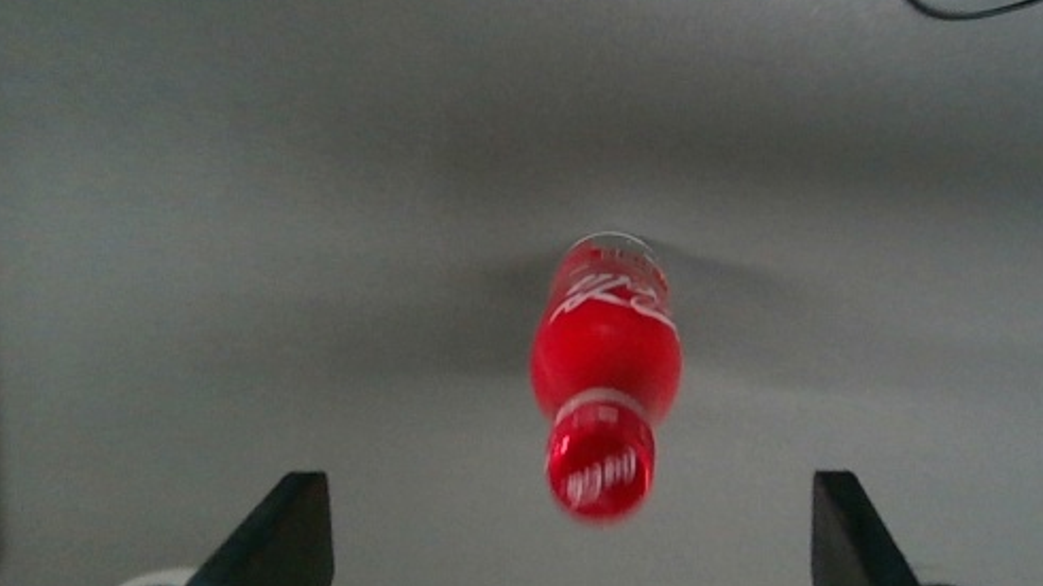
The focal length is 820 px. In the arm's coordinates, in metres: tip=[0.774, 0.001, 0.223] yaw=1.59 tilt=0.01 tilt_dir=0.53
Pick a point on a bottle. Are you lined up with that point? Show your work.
Bottle: pixel (606, 374)
Spot straight below the gripper: (583, 333)
Gap right in the picture ≈ 0.007 m
Gap up in the picture ≈ -0.009 m
Picture right, in the arm's axes = (cos(yaw), sin(yaw)) = (cos(1.59), sin(1.59)) = (-0.019, 1.000)
Picture up, in the arm's axes = (-sin(yaw), cos(yaw)) = (-1.000, -0.019)
Move = gap right × picture right + gap up × picture up = 0.007 × (-0.019, 1.000) + (-0.009) × (-1.000, -0.019) = (0.009, 0.007) m
Target = tip + move = (0.774, 0.001) + (0.009, 0.007) = (0.783, 0.008) m
Distance to move = √(0.009² + 0.007²) = 0.011 m
Lined up (within 0.02 m)? 0.011 < 0.02, so yes
